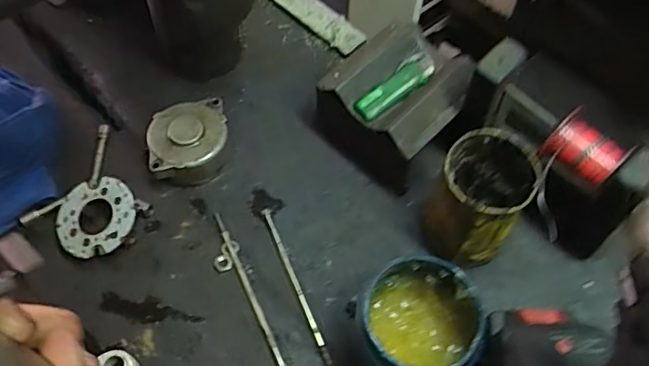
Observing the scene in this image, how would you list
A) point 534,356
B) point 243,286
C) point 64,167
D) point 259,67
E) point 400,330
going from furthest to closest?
point 259,67, point 64,167, point 243,286, point 400,330, point 534,356

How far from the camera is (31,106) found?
54.4cm

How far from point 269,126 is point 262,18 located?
0.536 feet

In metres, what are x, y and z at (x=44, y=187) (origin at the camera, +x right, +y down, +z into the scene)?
(-0.278, 0.005, 0.543)

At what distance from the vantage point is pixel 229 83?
2.057 feet

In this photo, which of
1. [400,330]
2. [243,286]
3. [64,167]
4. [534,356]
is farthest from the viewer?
[64,167]

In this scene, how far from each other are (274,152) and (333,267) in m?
0.144

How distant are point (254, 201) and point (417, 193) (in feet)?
0.532

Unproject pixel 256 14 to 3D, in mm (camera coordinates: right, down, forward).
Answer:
(-84, -209, 682)

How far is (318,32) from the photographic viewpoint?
25.57 inches

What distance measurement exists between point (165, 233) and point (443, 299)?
26.7 cm

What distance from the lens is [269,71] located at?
0.636m

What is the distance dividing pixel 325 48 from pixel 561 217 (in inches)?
12.56

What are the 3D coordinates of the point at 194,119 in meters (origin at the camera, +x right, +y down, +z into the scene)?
(-0.130, -0.063, 0.550)

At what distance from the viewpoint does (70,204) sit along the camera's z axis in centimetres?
51.7

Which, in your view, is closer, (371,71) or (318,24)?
(371,71)

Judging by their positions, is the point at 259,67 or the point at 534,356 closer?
the point at 534,356

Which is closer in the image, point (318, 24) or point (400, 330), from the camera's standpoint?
point (400, 330)

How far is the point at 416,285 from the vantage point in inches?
17.70

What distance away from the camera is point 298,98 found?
613 millimetres

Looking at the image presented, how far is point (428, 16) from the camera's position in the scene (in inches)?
42.47

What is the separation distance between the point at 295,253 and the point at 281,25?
30.4 cm

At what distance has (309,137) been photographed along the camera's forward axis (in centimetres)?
59.0
